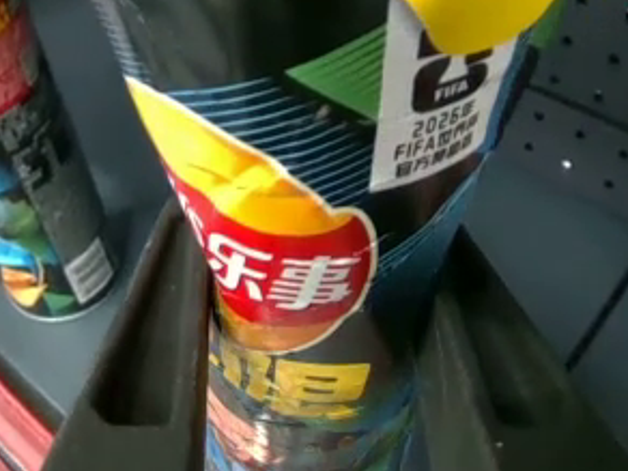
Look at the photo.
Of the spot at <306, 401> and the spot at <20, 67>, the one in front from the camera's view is the spot at <306, 401>.
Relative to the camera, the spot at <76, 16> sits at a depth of 22.8 inches.
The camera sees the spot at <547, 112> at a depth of 16.5 inches.
